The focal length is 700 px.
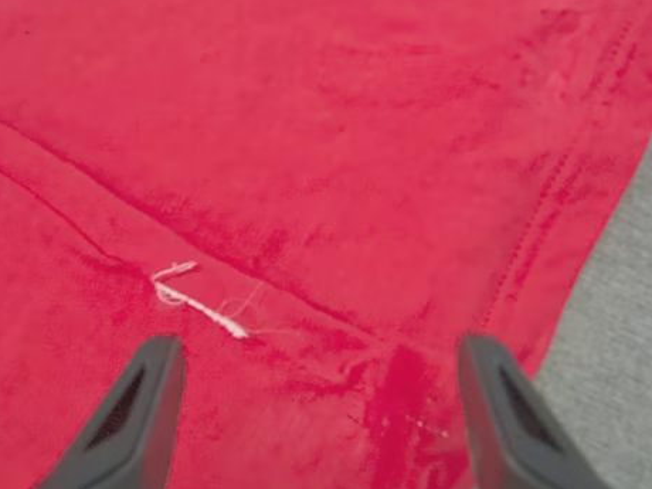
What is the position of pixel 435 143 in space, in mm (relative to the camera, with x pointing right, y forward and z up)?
(29, 193, 27)

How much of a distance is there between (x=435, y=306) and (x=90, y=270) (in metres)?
0.084

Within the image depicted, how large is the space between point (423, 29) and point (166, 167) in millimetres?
87

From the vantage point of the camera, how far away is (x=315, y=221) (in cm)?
18.1

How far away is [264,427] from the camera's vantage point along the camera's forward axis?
0.493ft

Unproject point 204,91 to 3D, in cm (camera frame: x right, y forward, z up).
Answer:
(-3.4, 19.7, 4.2)

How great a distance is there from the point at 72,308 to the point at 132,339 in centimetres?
1.7

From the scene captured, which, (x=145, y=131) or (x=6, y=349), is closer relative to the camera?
(x=6, y=349)

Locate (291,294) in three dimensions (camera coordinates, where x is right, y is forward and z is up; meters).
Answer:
(-0.008, 0.165, -0.012)

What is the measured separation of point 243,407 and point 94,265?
50 mm

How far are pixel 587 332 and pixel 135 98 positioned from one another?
0.134 m

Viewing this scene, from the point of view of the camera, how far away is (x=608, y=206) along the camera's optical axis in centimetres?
18.6

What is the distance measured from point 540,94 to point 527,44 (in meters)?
0.019

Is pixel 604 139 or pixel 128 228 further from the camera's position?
pixel 604 139

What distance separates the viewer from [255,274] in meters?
0.172

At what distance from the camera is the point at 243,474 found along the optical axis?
0.146 m

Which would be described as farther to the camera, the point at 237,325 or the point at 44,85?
the point at 44,85

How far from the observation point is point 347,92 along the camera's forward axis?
0.654ft

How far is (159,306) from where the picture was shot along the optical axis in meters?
0.161

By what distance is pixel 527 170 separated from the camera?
18.9cm

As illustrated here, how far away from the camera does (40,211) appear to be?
0.557 feet
